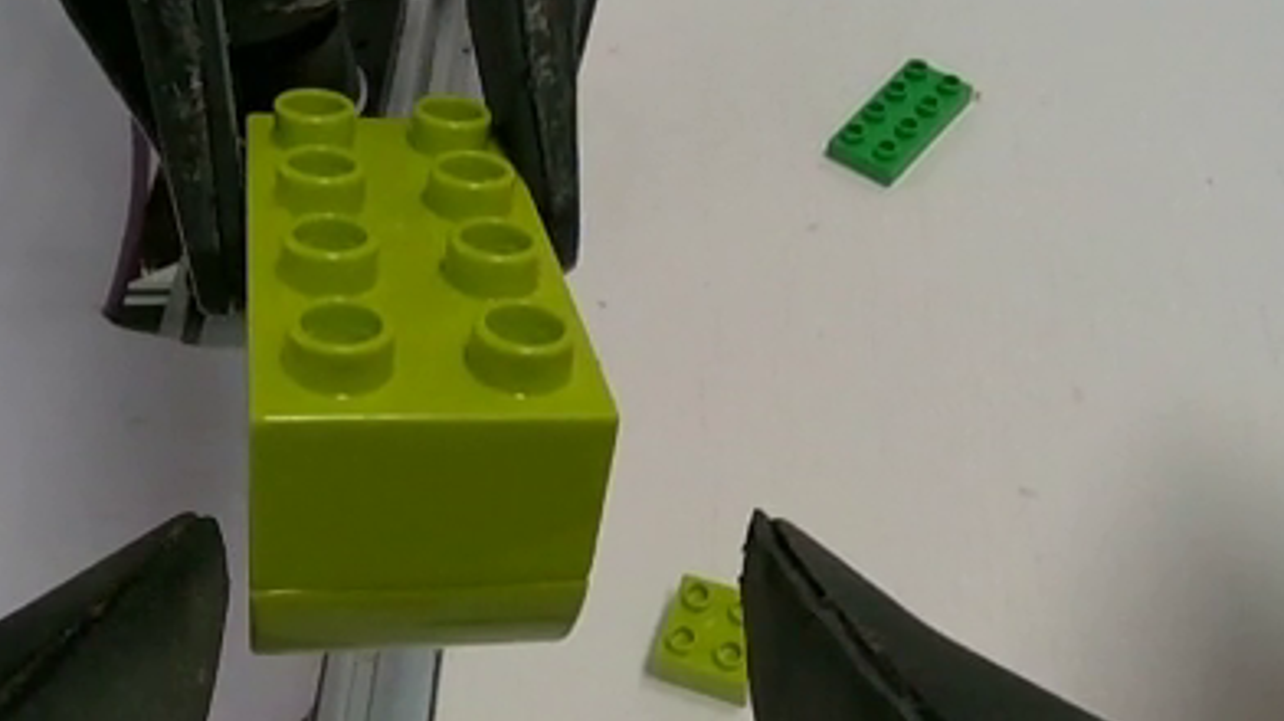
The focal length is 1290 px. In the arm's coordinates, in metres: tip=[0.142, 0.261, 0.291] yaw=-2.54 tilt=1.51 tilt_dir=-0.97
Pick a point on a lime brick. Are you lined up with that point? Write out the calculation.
Lime brick: at (430, 437)
Where the gripper would land if it went straight down: (483, 548)
Error right in the picture ≈ 0.001 m
Error up in the picture ≈ -0.013 m, ignoring height (the point only appears above the landing spot because of the viewpoint)
Picture right, in the arm's axes = (cos(yaw), sin(yaw)) = (cos(-2.54), sin(-2.54)) = (-0.824, -0.566)
Picture up, in the arm's axes = (-sin(yaw), cos(yaw)) = (0.566, -0.824)
Move = error right × picture right + error up × picture up = 0.001 × (-0.824, -0.566) + (-0.013) × (0.566, -0.824) = (-0.008, 0.010) m
Target = tip + move = (0.142, 0.261) + (-0.008, 0.010) = (0.134, 0.271) m
Distance to move = √((-0.008)² + 0.010²) = 0.013 m
Lined up (within 0.02 m)? 0.013 < 0.02, so yes
